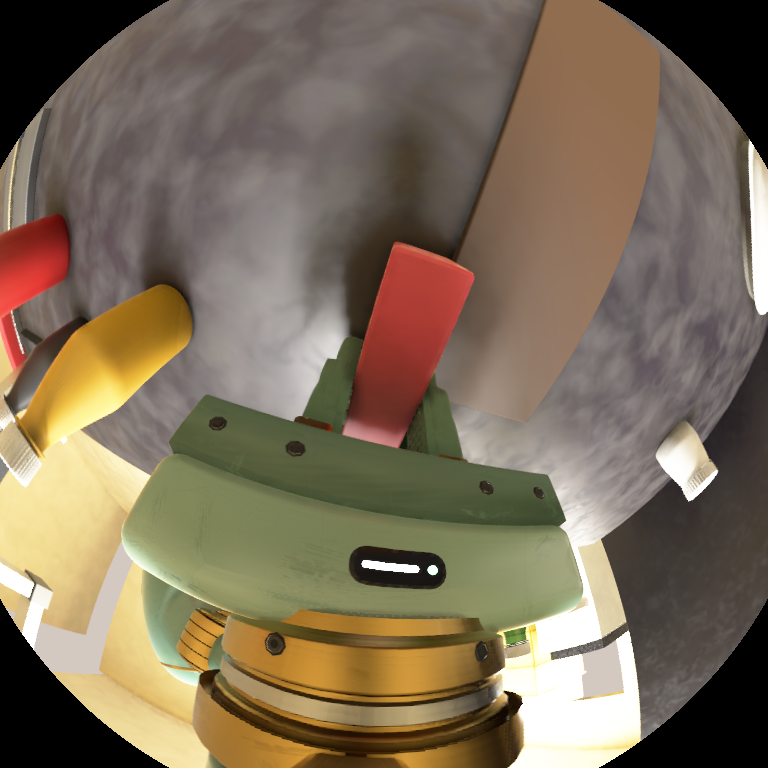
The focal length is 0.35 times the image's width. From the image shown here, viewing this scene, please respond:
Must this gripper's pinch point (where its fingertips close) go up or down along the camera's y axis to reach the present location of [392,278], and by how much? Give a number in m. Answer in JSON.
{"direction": "up", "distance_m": 0.023}

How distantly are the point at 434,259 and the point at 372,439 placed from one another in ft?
0.276

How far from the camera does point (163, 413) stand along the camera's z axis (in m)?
0.200

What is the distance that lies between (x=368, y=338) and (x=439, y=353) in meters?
0.027

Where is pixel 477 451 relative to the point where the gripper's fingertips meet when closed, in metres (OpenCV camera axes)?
(0.077, 0.069, 0.053)

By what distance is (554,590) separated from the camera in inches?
1.56

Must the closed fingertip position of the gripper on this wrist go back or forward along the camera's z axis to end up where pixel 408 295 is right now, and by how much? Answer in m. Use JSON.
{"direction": "back", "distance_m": 0.065}

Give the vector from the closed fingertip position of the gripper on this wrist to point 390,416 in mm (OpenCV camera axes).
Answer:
(2, 27, -36)

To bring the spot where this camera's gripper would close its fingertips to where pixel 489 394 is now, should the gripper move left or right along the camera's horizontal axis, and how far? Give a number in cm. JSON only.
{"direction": "right", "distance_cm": 6.8}

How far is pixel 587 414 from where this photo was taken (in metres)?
0.181

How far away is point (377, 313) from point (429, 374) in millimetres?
32

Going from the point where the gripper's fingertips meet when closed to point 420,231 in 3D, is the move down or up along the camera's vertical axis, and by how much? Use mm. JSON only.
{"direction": "up", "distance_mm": 64}

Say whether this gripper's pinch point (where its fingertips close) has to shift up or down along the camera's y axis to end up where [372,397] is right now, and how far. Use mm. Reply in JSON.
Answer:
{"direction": "down", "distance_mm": 19}

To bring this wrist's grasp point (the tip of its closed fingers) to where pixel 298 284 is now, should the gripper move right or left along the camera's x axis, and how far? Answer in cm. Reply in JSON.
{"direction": "left", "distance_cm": 4.8}

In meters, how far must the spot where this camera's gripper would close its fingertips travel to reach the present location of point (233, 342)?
0.103

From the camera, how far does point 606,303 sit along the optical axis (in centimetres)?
12.8

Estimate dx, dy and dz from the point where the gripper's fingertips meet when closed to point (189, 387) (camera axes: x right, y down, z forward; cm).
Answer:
(-16.3, 1.6, 2.8)

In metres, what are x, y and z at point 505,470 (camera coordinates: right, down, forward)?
(0.037, 0.026, 0.072)

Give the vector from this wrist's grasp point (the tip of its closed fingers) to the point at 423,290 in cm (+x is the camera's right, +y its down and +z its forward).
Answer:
(1.3, -1.9, -6.6)

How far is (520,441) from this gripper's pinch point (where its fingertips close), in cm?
13.7
